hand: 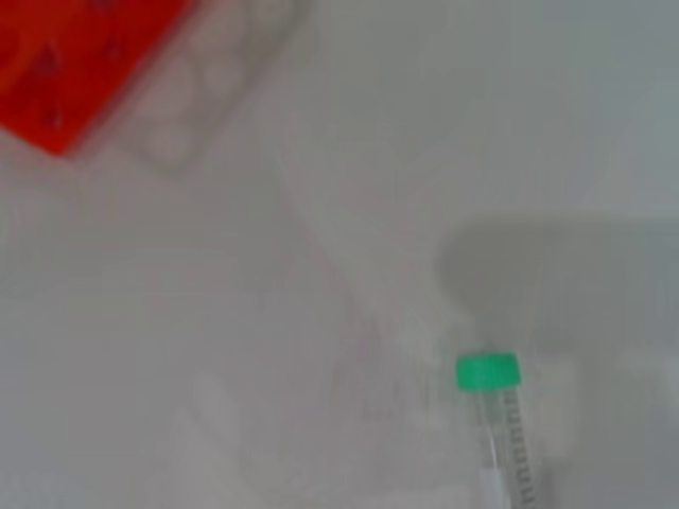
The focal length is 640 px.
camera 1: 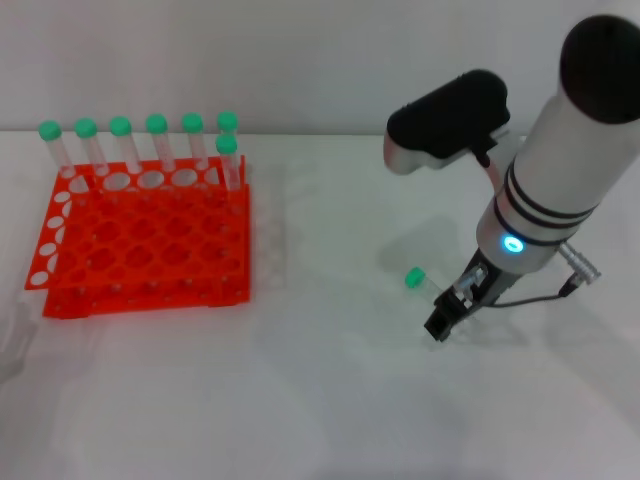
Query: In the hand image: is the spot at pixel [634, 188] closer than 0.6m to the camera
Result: yes
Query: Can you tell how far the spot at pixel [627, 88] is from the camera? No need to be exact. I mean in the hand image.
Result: Measured from the camera, the spot at pixel [627, 88] is 0.28m away.
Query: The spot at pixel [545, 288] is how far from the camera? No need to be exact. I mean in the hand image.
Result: Seen from the camera, the spot at pixel [545, 288] lies at a depth of 0.26m.
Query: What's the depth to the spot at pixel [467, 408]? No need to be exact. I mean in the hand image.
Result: The z-distance from the camera to the spot at pixel [467, 408] is 0.24m.
